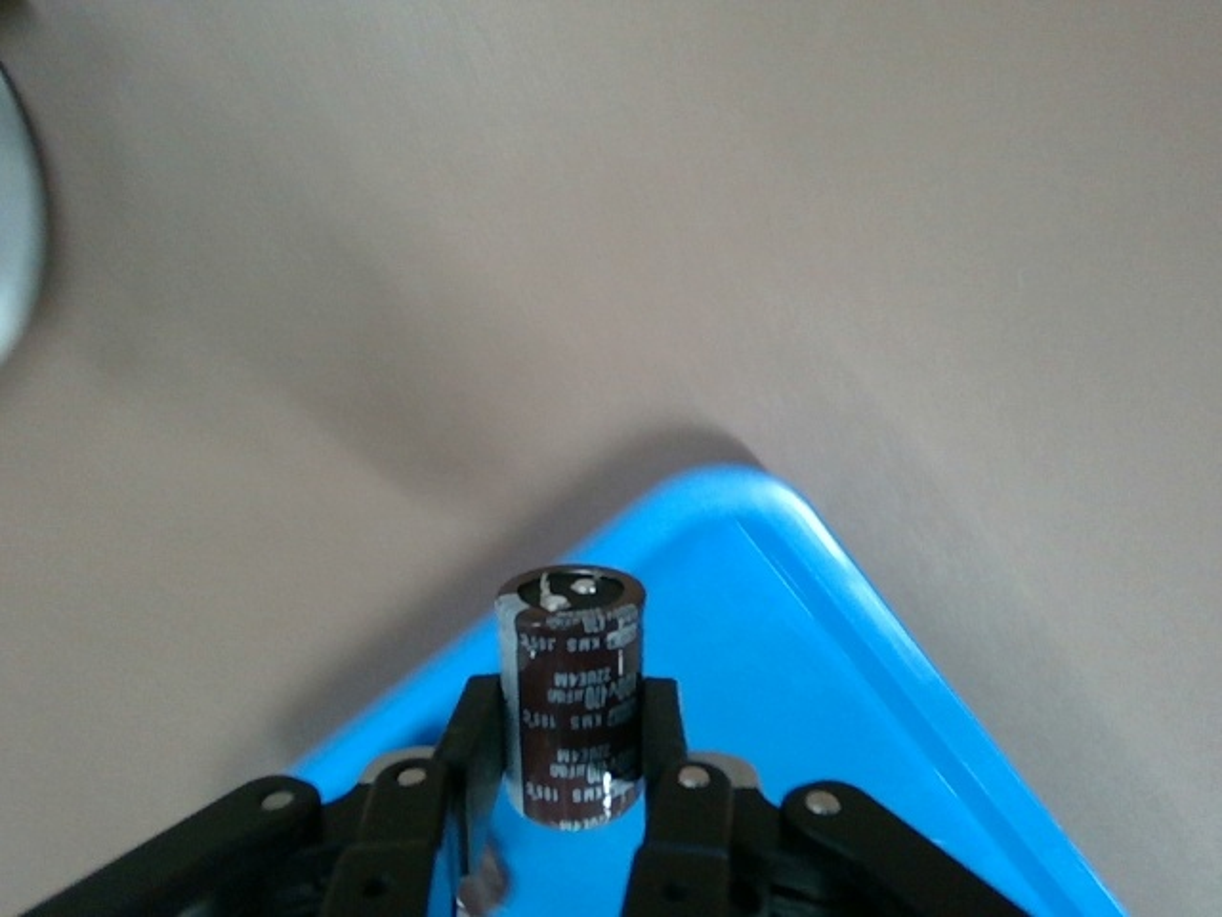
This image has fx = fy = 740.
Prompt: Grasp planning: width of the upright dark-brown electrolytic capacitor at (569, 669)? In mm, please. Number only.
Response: 27

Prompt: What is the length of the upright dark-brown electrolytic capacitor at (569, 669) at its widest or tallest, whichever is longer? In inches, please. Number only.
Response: 2.0

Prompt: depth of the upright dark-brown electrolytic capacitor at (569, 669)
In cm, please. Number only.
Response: 13.7

